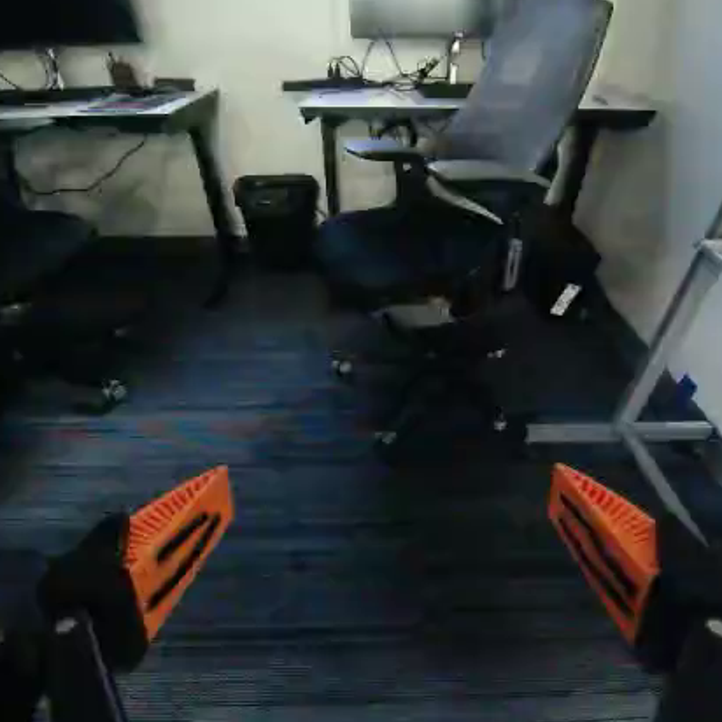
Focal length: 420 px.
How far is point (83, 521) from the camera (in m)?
1.07
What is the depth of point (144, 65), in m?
1.74
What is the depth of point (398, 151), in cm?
119.3
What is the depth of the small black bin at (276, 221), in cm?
194.9
